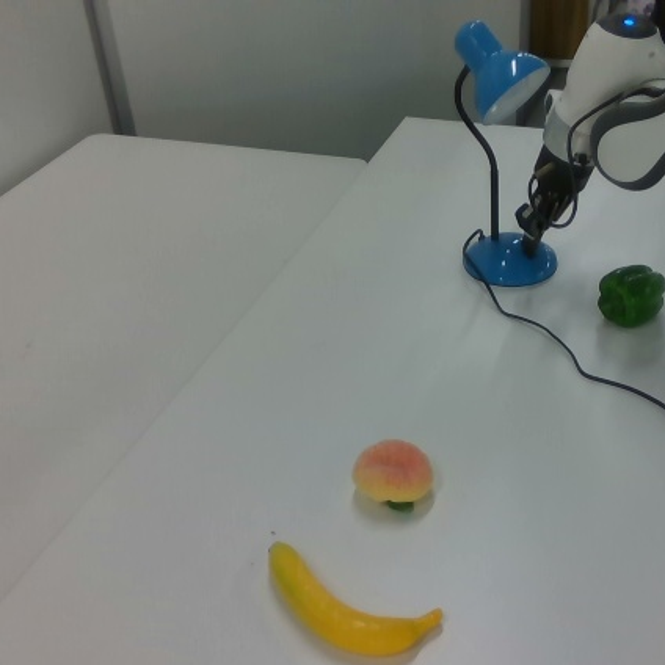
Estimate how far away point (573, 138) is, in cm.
119.3
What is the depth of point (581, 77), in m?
1.14
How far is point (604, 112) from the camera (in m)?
1.16
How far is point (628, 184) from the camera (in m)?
1.09
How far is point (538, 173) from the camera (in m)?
1.27
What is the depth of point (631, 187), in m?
1.10
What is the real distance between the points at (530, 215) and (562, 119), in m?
0.14
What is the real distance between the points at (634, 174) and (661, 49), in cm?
16.1
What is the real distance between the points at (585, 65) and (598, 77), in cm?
2.2
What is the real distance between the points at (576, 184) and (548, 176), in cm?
3.8
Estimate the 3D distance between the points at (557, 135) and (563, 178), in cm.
6.1
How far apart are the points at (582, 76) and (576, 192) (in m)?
0.17
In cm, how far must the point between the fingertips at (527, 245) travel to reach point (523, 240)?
2.0
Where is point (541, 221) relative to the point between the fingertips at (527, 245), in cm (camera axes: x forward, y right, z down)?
-6.1, 1.2, -2.4
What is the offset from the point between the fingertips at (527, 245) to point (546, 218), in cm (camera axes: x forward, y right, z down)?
-7.0, 1.7, -2.7
